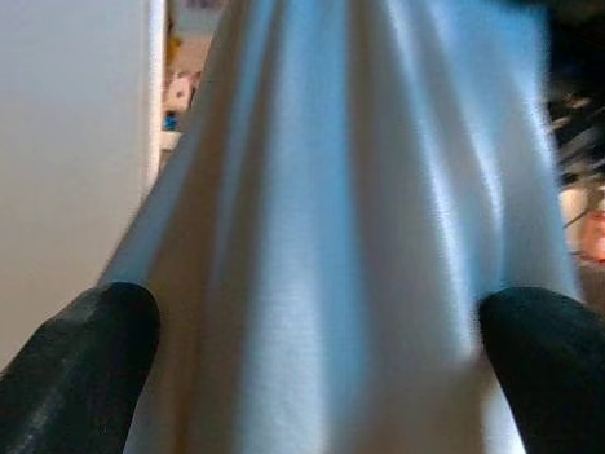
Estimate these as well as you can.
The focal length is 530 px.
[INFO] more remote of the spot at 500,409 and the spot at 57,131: The spot at 57,131
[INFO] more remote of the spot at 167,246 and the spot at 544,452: The spot at 167,246
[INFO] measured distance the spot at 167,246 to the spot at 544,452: 7.2 cm
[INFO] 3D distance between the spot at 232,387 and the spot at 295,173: 3.6 cm
